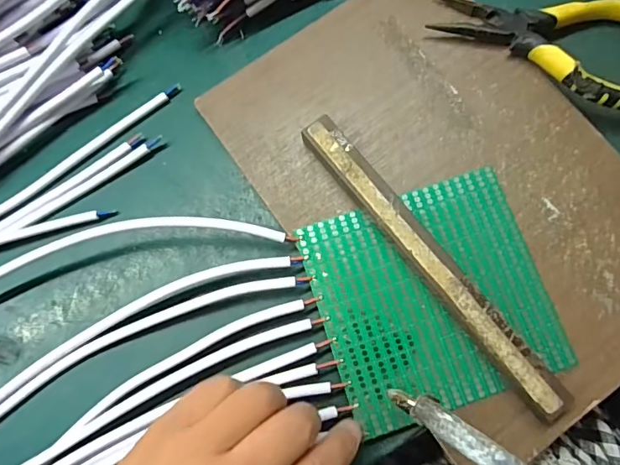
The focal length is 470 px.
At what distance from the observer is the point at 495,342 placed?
0.253 meters

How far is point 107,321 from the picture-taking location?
0.289 m

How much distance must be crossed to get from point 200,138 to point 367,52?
0.128m

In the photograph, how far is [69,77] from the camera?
0.313m

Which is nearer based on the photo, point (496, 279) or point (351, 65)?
point (496, 279)

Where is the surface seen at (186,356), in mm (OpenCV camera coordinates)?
(-73, 73, 280)

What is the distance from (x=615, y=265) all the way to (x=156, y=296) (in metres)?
0.278

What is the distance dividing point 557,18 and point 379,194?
0.173 m

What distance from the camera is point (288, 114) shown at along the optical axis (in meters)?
0.311

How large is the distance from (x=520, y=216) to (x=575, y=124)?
0.241ft

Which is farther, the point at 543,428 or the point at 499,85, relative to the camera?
the point at 499,85

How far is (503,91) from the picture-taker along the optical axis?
30.3 cm

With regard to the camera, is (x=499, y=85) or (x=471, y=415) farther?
(x=499, y=85)

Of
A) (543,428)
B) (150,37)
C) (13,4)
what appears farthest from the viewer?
(150,37)

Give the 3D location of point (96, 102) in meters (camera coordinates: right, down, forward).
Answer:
(-0.146, -0.089, 0.329)

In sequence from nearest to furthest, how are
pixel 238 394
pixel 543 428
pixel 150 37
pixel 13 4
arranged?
pixel 238 394 → pixel 543 428 → pixel 13 4 → pixel 150 37

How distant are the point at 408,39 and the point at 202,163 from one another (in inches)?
6.40

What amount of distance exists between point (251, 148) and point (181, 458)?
0.607 ft

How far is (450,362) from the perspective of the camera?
0.268 m

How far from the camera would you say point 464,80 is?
0.307 m

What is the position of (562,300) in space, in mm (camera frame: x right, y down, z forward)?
(152, 41, 272)

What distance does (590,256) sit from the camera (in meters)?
0.275

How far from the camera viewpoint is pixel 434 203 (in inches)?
11.38
